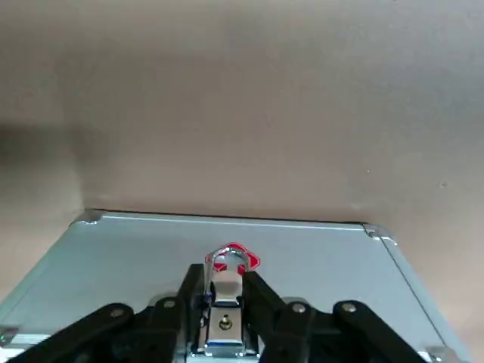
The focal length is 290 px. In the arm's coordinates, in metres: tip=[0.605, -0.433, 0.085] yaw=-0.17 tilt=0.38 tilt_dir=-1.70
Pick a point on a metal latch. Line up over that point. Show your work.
Metal latch: pixel (225, 321)
Spot straight below the gripper: (227, 280)
Error right in the picture ≈ 0.000 m
Error up in the picture ≈ -0.004 m
Picture right, in the arm's axes = (cos(yaw), sin(yaw)) = (cos(-0.17), sin(-0.17)) = (0.986, -0.169)
Picture up, in the arm's axes = (-sin(yaw), cos(yaw)) = (0.169, 0.986)
Move = error right · picture right + error up · picture up = 0.000 · (0.986, -0.169) + (-0.004) · (0.169, 0.986) = (-0.001, -0.004) m
Goal = tip + move = (0.605, -0.433) + (-0.001, -0.004) = (0.604, -0.437) m
Length of the move = √((-0.001)² + (-0.004)²) = 0.004 m
Lined up before moving (within 0.02 m)? 0.004 < 0.02, so yes
